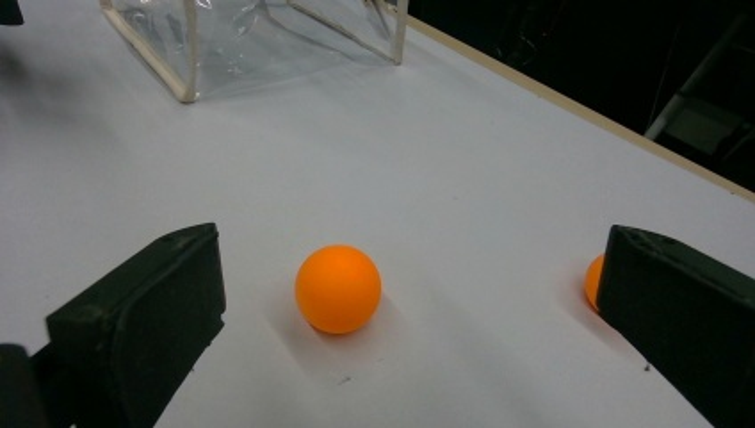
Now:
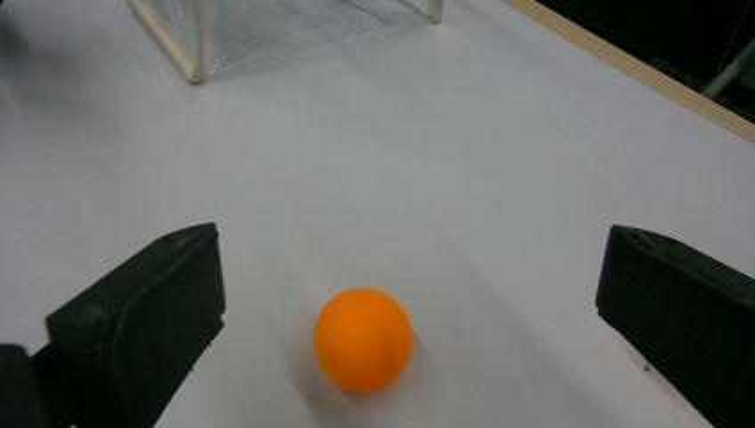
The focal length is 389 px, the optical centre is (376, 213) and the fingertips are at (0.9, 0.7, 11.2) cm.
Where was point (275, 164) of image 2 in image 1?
[259, 168]
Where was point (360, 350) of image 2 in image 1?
[336, 288]
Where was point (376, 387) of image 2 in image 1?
[349, 328]
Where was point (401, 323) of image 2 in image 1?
[374, 276]
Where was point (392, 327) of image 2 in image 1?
[366, 277]
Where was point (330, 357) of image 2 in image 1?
[310, 297]
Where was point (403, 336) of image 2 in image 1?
[375, 286]
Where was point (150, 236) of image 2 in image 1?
[150, 236]
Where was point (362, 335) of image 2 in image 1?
[338, 276]
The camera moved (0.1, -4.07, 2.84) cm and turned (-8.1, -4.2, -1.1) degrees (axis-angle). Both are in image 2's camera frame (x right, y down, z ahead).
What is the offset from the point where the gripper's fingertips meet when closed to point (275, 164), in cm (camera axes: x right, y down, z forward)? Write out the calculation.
Match in image 1: (259, 168)
Lens distortion: small
Corrected for the turn = (259, 168) rotated by (8.1, 4.2, 1.1) degrees = (288, 110)
Disparity in y = 110 − 164 = -54 px
Pixels from centre = 110 − 213 = -103 px
Depth = (focal length × move down − pixels from centre × move ahead) ÷ disparity = (389 × (-4.07) − (-103) × 2.84) ÷ (-54) = (-1583.23 − (-292.52)) ÷ (-54) = -1290.71 ÷ (-54) = 23.9 cm
Right of the camera = (x − centre x) × depth ÷ focal length = (275 − 376) × 23.9 ÷ 389 = -6.2 cm
Down from the camera = (y − centre y) × depth ÷ focal length = (164 − 213) × 23.9 ÷ 389 = -3.0 cm
Offset = (right, down, depth) − fingertips = (-6.2, -3.0, 23.9) − (0.9, 0.7, 11.2) = (-7.1, -3.7, 12.7) cm
Between the fingers? no
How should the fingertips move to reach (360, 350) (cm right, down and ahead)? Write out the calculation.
Match in image 1: (336, 288)
Lens distortion: small
Corrected for the turn = (336, 288) rotated by (8.1, 4.2, 1.1) degrees = (364, 231)
Disparity in y = 231 − 350 = -119 px
Pixels from centre = 231 − 213 = 18 px
Depth = (focal length × move down − pixels from centre × move ahead) ÷ disparity = (389 × (-4.07) − 18 × 2.84) ÷ (-119) = (-1583.23 − 51.12) ÷ (-119) = -1634.35 ÷ (-119) = 13.7 cm
Right of the camera = (x − centre x) × depth ÷ focal length = (360 − 376) × 13.7 ÷ 389 = -0.6 cm
Down from the camera = (y − centre y) × depth ÷ focal length = (350 − 213) × 13.7 ÷ 389 = 4.8 cm
Offset = (right, down, depth) − fingertips = (-0.6, 4.8, 13.7) − (0.9, 0.7, 11.2) = (-1.5, 4.1, 2.5) cm
Between the fingers? no
